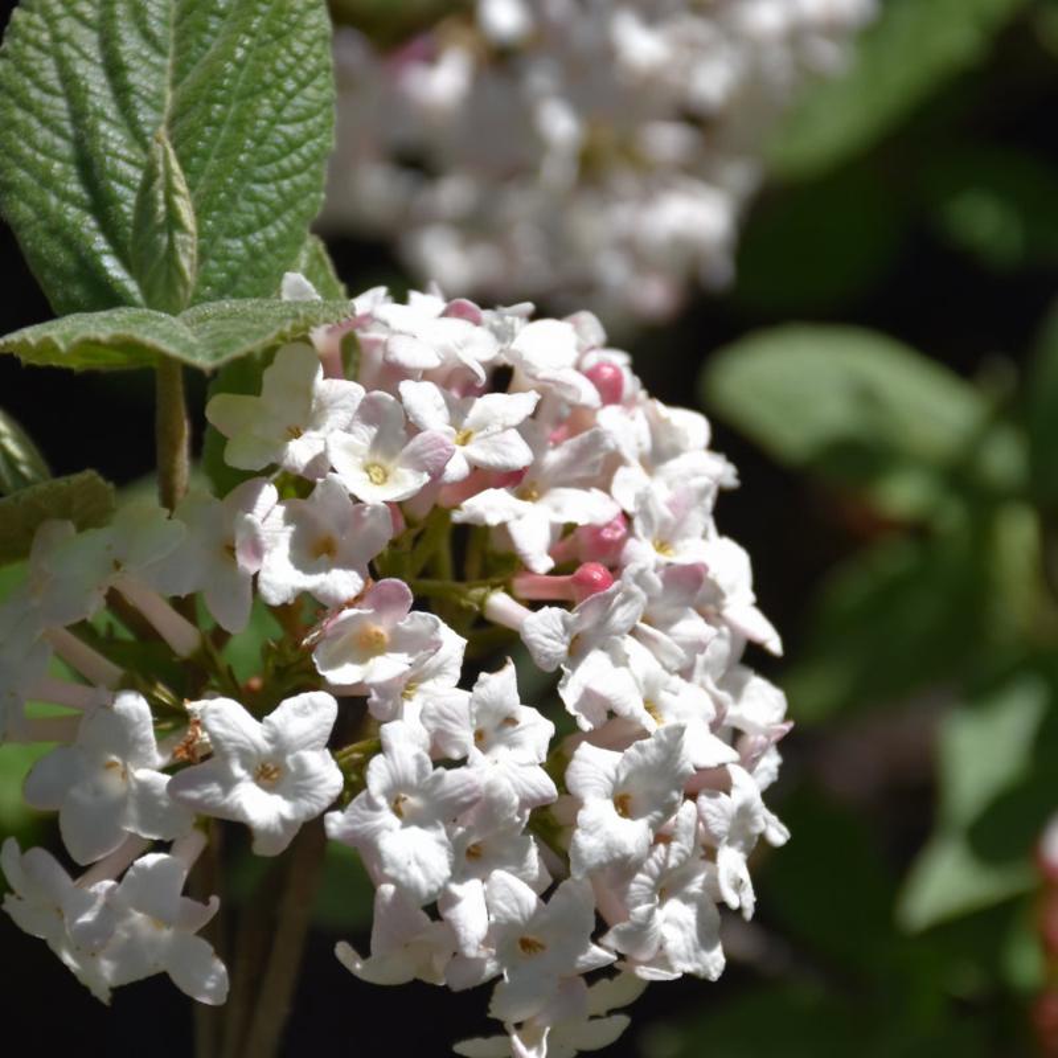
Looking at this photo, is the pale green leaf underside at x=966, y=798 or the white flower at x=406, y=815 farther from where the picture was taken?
pale green leaf underside
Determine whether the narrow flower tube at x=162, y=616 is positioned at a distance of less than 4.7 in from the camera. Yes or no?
No
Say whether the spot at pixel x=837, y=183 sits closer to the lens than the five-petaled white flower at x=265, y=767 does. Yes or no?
No
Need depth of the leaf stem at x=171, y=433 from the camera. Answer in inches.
8.8
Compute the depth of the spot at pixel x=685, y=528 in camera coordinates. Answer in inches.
9.0
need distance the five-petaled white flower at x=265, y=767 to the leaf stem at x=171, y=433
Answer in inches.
1.3
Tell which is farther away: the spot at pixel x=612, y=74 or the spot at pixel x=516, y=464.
spot at pixel x=612, y=74
